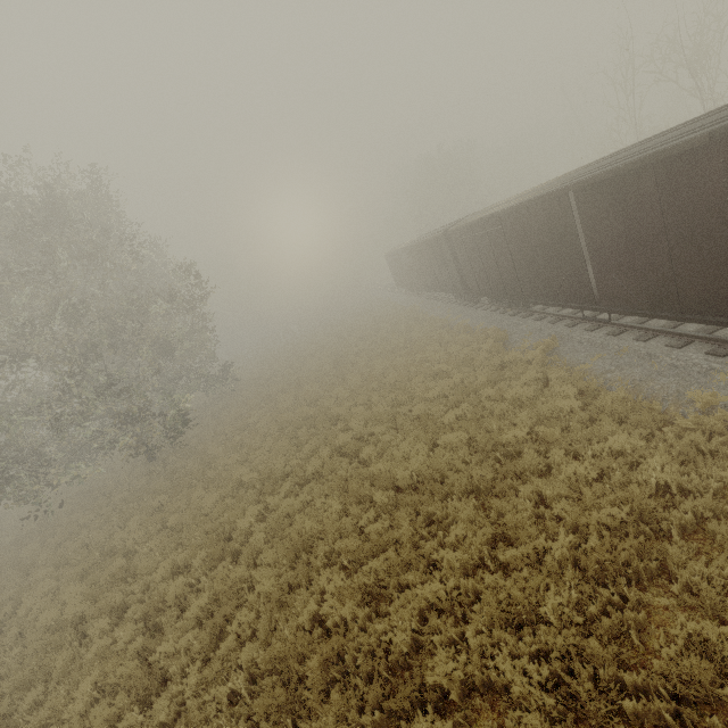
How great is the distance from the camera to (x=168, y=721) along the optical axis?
20.5 ft

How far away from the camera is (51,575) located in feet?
42.4

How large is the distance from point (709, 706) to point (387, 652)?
13.5 ft

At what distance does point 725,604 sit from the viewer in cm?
457

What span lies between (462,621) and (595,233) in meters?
9.57

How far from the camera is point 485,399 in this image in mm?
11742

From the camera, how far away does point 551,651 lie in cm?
495

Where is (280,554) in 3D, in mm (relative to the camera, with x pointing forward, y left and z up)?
(8883, 2040, -4650)

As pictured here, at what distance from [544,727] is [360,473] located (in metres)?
7.01

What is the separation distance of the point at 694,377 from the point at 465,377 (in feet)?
22.3

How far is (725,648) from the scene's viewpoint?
4105mm

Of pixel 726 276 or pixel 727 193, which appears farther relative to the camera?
pixel 726 276

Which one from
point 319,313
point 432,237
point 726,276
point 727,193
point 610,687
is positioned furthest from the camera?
point 319,313

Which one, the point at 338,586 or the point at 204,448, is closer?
the point at 338,586

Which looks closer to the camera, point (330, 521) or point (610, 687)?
point (610, 687)

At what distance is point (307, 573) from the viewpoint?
8.11 meters

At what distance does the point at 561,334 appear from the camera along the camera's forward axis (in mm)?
13266

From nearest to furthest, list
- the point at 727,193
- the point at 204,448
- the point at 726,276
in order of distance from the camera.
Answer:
1. the point at 727,193
2. the point at 726,276
3. the point at 204,448

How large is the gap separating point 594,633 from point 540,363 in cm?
883

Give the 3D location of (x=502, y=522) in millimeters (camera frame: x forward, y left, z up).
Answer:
(6906, -2622, -3011)

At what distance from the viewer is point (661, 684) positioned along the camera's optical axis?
13.7 ft
